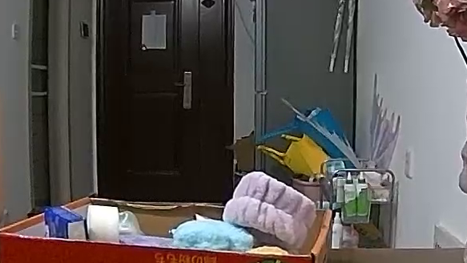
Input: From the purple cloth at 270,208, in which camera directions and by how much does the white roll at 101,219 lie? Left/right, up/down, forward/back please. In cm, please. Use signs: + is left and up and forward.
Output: 17.6, -1.2, 0.5
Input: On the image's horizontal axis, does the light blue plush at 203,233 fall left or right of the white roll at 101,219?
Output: right
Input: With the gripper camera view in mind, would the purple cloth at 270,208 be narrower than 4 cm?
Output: no
